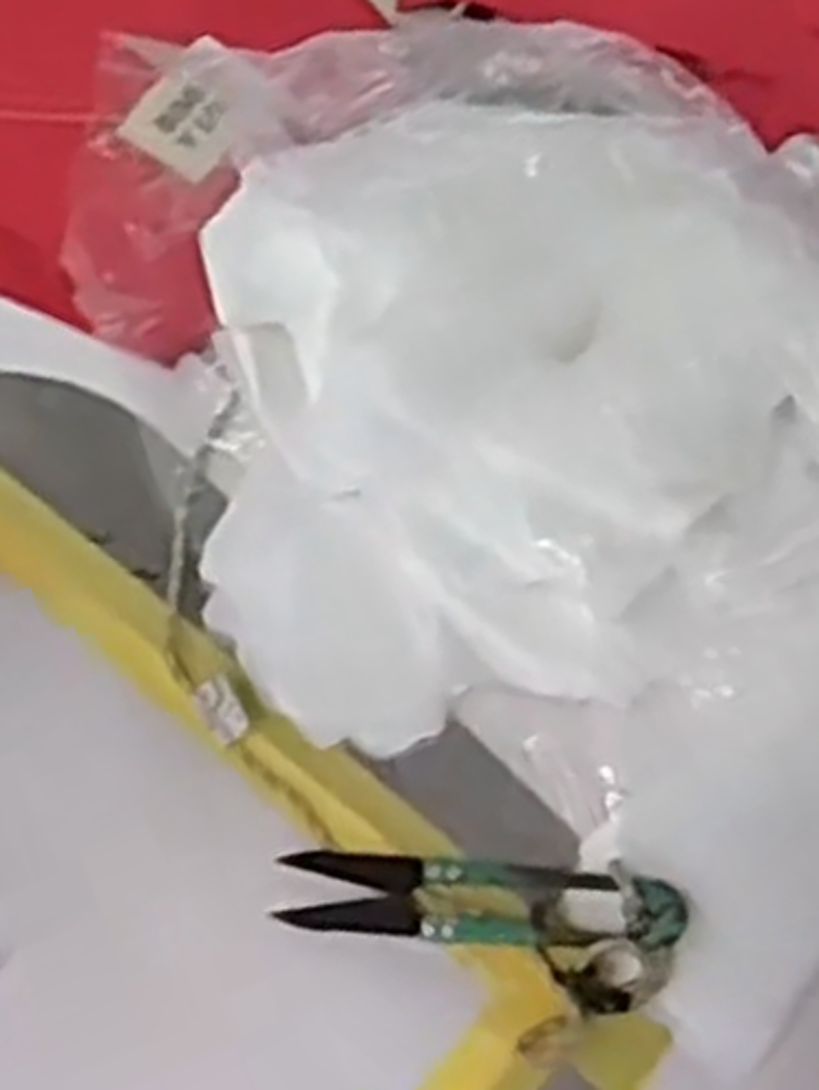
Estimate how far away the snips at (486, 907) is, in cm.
42.1
